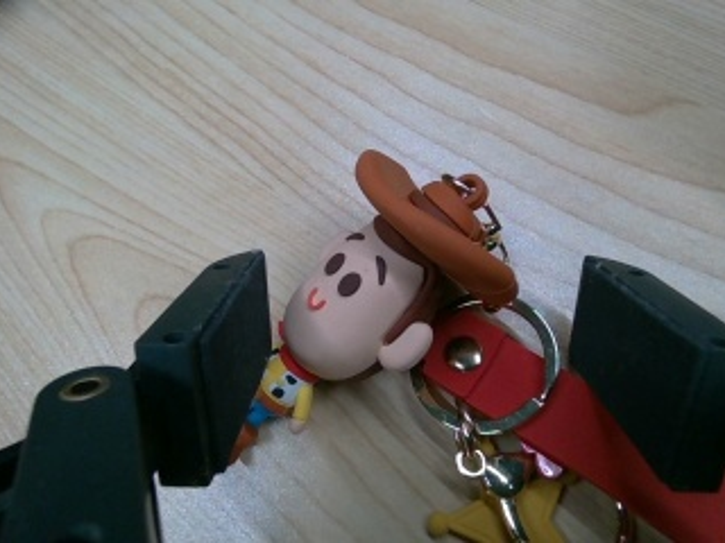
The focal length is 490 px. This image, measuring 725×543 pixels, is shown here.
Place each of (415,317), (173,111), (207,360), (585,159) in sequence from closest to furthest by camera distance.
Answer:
1. (207,360)
2. (415,317)
3. (585,159)
4. (173,111)

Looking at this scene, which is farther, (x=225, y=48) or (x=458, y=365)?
(x=225, y=48)

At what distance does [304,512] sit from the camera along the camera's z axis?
0.101 metres

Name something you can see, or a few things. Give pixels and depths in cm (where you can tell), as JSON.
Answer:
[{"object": "red strap", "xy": [594, 428], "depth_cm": 8.8}, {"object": "gold star charm", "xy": [485, 503], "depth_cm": 9.5}, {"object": "cowboy-figure keychain", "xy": [356, 304], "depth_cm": 9.4}, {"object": "metal ring", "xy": [492, 372]}]

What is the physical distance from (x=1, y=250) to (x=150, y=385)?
4.20 inches

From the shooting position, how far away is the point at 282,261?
0.124 metres

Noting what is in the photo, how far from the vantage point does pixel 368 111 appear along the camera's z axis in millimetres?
138

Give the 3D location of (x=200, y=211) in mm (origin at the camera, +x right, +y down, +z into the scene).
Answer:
(-43, -16, 134)

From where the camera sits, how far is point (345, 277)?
0.096 m

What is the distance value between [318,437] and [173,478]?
0.044 meters

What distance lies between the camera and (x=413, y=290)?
0.094m

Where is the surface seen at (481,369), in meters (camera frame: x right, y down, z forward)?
(0.024, 0.020, 0.099)

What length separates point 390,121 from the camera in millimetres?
136

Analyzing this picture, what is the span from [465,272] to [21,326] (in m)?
0.115

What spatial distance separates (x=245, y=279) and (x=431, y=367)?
1.67 inches

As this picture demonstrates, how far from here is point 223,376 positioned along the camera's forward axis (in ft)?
0.229

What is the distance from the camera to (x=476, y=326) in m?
0.101

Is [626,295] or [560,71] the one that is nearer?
[626,295]
